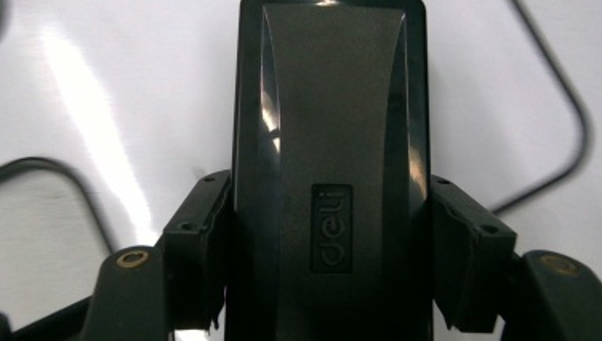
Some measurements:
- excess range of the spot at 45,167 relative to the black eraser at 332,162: 31 mm.
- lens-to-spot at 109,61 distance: 113 mm.
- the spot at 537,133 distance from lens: 121 mm.
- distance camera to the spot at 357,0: 81 mm.
